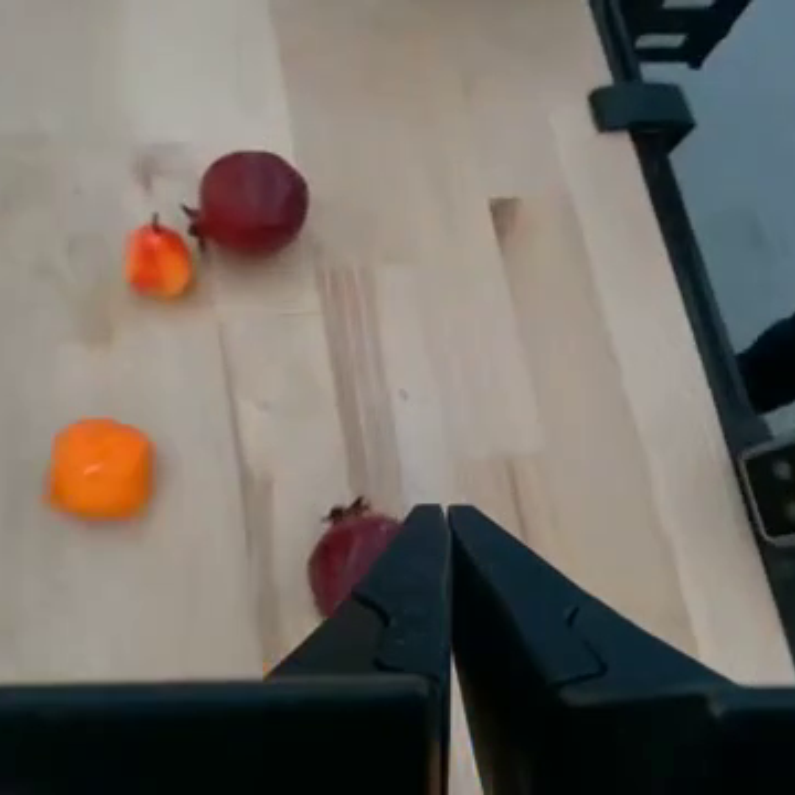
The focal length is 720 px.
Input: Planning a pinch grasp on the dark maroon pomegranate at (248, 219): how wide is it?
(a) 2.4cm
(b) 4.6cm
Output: (b) 4.6cm
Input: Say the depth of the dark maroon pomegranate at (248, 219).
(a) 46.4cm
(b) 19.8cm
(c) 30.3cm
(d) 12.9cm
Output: (c) 30.3cm
